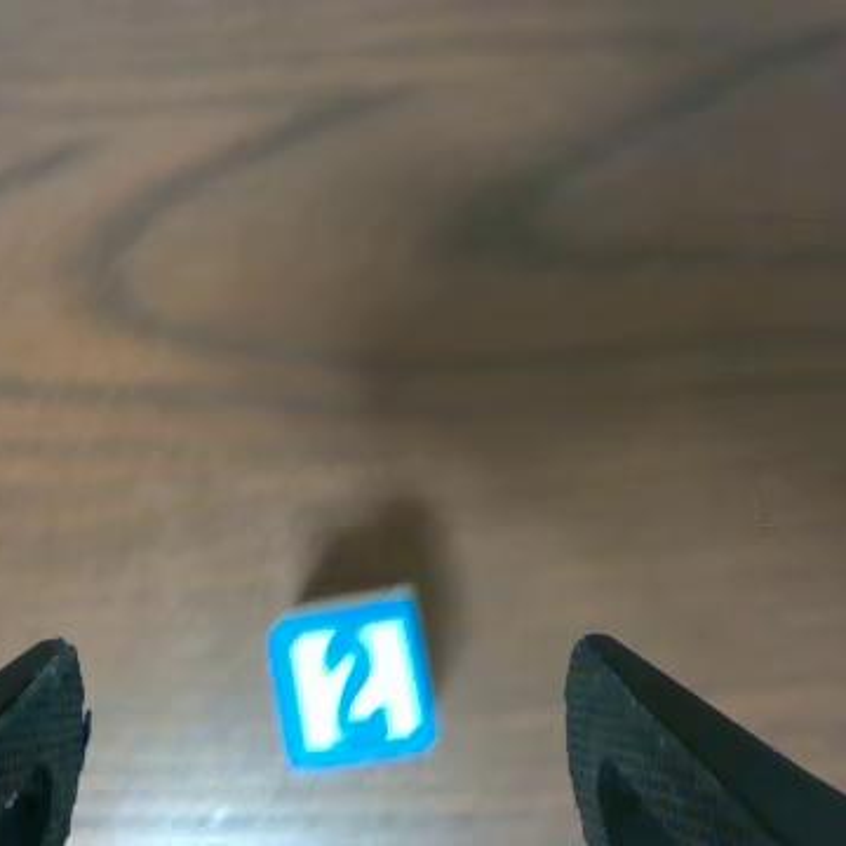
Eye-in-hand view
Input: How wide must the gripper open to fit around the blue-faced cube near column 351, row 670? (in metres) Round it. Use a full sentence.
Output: The true width of the blue-faced cube near column 351, row 670 is 0.03 metres.
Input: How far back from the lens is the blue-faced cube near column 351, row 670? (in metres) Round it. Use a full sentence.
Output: Relative to the camera, the blue-faced cube near column 351, row 670 sits at a depth of 0.15 metres.
